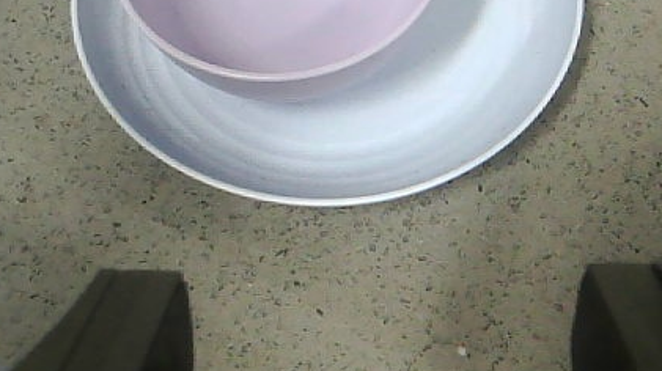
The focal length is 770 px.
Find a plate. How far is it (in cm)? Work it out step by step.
Pixel: (470, 76)
Edge pixels: (73, 3), (582, 3)
Size in pixels = 582 − 73 = 509 px
Physical size ≈ 22.1 cm
Depth = focal length × physical size ÷ size in pixels = 770 × 22.1 ÷ 509 = 33.4 cm
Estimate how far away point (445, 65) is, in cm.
35.2
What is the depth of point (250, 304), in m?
0.30
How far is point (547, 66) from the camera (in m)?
0.33
